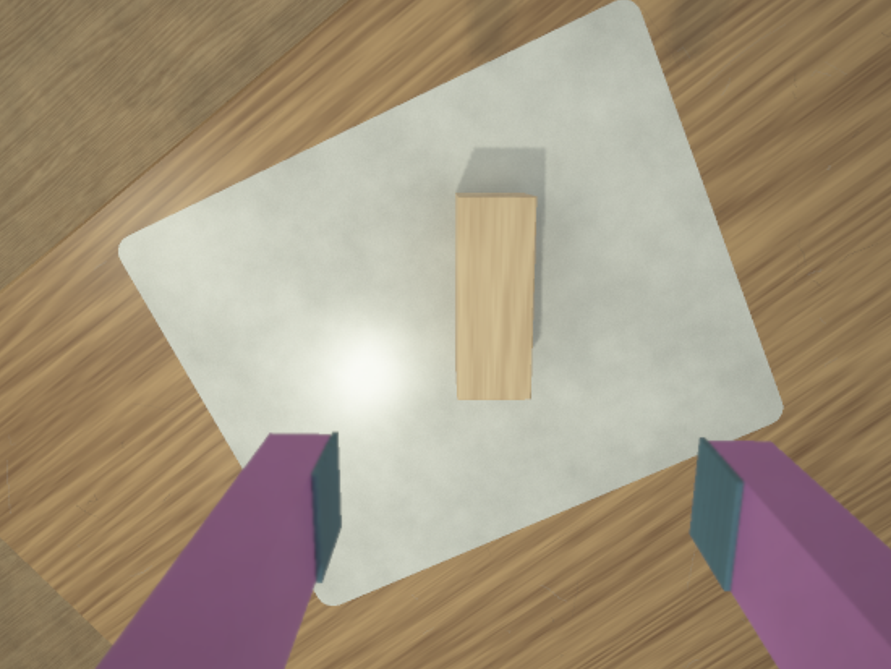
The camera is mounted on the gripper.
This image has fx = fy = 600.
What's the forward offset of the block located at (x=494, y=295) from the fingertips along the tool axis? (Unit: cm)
18 cm
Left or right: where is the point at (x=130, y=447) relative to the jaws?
Left
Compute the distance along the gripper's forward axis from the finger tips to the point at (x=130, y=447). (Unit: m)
0.22 m
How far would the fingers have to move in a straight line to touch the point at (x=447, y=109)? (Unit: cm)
24 cm
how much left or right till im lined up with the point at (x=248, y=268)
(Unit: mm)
128 mm left
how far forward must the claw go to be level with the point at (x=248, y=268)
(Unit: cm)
22 cm
